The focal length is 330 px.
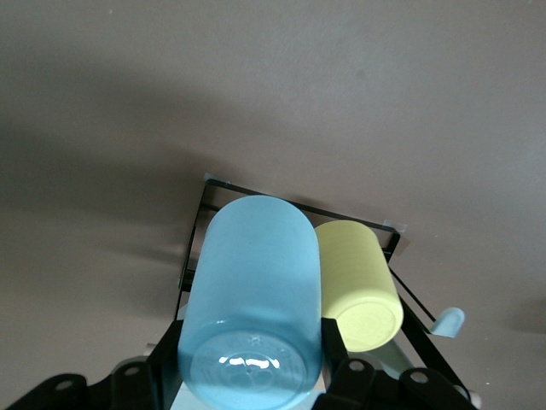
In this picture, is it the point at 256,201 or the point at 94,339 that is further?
the point at 94,339

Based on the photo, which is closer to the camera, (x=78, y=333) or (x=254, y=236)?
(x=254, y=236)

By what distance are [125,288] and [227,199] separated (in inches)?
6.21

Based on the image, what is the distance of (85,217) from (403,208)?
34.7cm

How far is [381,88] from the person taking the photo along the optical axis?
32.8 cm

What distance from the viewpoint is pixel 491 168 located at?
0.381 m

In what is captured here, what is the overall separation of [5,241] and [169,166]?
184 mm

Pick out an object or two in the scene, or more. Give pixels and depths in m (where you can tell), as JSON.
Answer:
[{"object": "light blue tumbler", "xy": [252, 291], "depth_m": 0.123}, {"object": "yellow cup", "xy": [358, 286], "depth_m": 0.215}, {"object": "black wire rack", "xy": [256, 192]}]

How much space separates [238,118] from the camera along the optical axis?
31.9cm

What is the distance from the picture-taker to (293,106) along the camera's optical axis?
322 millimetres

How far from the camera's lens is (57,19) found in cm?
26.8

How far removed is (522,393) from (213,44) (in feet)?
2.333

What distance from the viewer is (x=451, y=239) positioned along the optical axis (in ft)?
1.354

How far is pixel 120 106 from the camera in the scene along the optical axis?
30.0 centimetres

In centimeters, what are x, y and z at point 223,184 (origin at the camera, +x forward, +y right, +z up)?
(33.3, -5.2, 2.4)

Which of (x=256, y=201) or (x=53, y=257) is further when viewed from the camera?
(x=53, y=257)

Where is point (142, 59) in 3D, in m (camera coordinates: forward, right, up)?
(0.288, -0.116, 0.131)

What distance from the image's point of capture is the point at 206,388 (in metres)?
0.122
